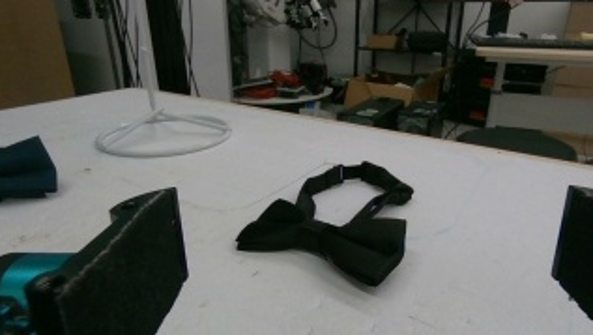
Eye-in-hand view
Question: Work out how far pixel [73, 118] is from the camera's viewpoint. Give it in inches. Format: JSON
Answer: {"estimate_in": 21.0}

Question: How much more distant from the viewpoint is pixel [2, 83] than pixel [427, 143] in inches? Format: JSON
Answer: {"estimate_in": 48.3}

Question: What's the camera's distance to pixel [66, 184] in inches? Format: JSON
Answer: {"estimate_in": 13.3}

Question: Between pixel [201, 184] and pixel [292, 319], which is nearer the lens? Format: JSON
Answer: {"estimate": "pixel [292, 319]"}

Question: Could you work out the distance between pixel [427, 143] and pixel [201, 184] in inches? Format: JSON
Answer: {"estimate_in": 9.1}

Question: How far is pixel [511, 133] from where the picture was taken in inches? Format: JSON
Answer: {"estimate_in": 46.3}

